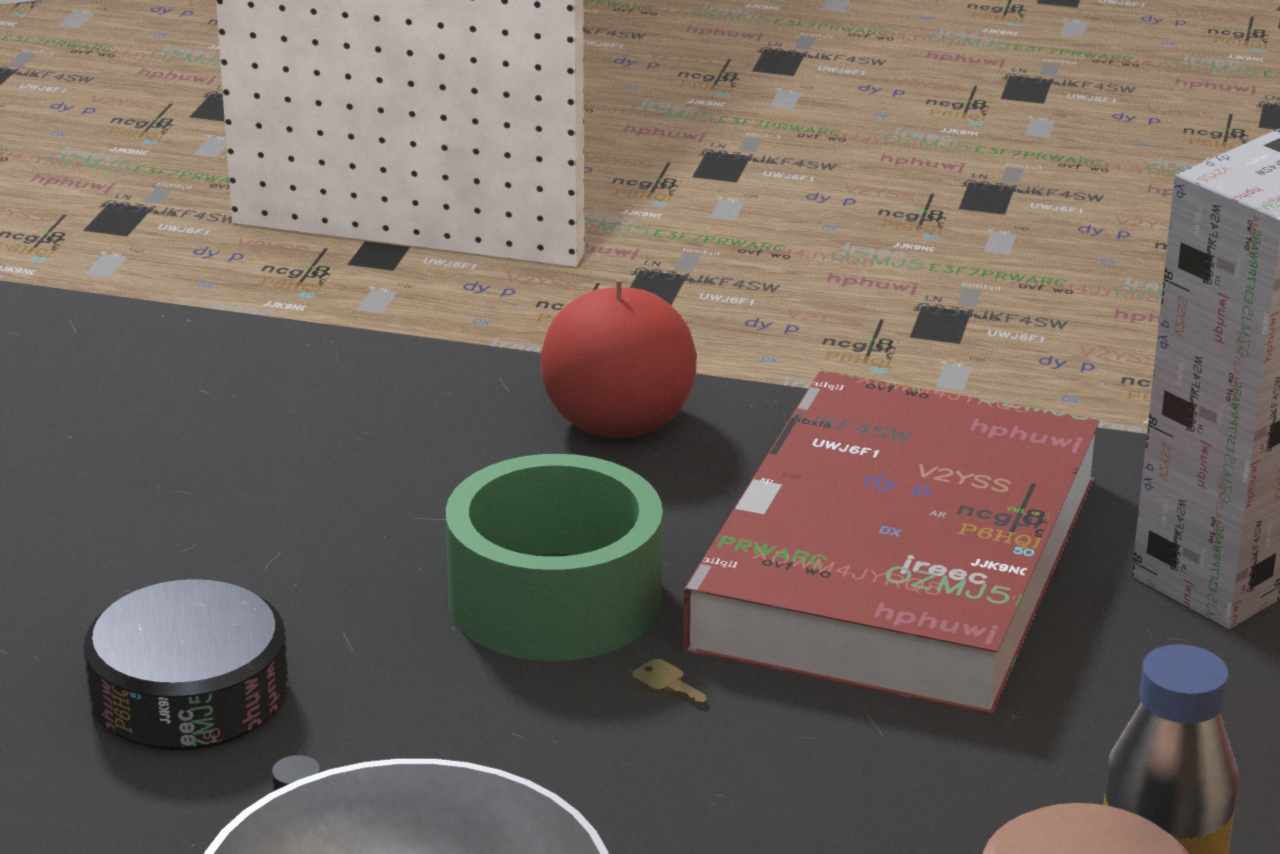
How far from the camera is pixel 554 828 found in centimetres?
114.1

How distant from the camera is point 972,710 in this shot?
1.279 meters

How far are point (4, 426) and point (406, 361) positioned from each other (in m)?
0.206

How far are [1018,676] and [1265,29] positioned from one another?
306.1 centimetres

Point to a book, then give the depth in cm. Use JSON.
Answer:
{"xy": [894, 541], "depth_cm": 133.2}

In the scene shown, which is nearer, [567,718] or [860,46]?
[567,718]

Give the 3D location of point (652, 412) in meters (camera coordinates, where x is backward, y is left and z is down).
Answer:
(-1.443, -0.006, -0.007)

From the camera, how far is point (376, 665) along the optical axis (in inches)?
51.39

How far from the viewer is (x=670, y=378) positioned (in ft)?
4.721

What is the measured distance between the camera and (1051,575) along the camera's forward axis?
1368 millimetres

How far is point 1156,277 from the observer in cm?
355.4

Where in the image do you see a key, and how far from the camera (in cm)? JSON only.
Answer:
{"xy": [665, 681], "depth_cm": 129.0}

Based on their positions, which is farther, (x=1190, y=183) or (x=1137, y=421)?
(x=1137, y=421)

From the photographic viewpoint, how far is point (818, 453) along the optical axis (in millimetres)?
1397

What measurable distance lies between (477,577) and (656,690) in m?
0.093

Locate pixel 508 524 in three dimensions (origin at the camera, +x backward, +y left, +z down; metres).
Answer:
(-1.366, 0.060, 0.045)

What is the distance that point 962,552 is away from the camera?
4.345 feet

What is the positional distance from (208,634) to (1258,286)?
0.466 metres

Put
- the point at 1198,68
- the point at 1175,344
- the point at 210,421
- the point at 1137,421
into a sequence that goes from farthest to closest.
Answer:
1. the point at 1198,68
2. the point at 1137,421
3. the point at 210,421
4. the point at 1175,344
